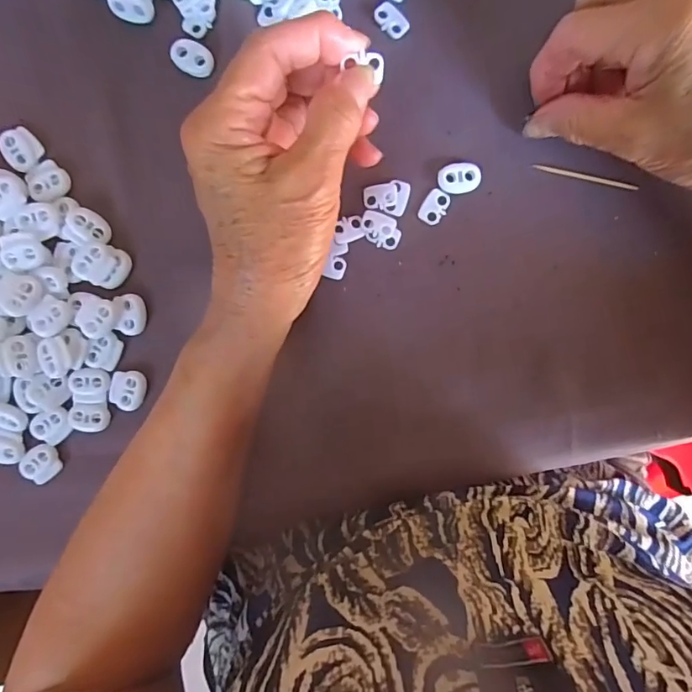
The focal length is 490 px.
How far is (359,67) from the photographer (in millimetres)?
208

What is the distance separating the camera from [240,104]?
0.19 metres

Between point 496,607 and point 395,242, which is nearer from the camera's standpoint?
point 496,607

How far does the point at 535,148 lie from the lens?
267mm

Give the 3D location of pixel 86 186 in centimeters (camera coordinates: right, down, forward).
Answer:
(-14.1, -8.6, 26.8)

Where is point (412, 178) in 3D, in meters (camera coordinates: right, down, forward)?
(0.036, -0.091, 0.268)

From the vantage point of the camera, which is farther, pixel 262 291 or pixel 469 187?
pixel 469 187

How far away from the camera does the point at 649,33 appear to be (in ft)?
0.64

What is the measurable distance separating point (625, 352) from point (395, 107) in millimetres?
187

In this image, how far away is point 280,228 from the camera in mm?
196

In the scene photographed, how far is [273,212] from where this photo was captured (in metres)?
0.19

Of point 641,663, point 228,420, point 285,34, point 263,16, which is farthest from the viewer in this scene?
point 263,16

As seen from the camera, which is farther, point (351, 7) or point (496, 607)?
point (351, 7)

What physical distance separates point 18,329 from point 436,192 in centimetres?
24.0

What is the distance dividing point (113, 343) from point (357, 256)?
0.468ft

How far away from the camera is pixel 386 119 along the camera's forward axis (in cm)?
26.6

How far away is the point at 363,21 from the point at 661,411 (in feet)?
0.88

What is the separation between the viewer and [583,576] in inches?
8.66

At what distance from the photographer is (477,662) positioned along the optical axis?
174mm

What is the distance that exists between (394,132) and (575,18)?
9.4 cm

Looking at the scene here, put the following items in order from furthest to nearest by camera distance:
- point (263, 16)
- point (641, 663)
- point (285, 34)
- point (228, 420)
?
point (263, 16) > point (228, 420) > point (285, 34) > point (641, 663)

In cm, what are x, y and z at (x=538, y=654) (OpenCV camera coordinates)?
(6.8, 10.9, 17.4)

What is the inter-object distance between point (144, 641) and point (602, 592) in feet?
0.69
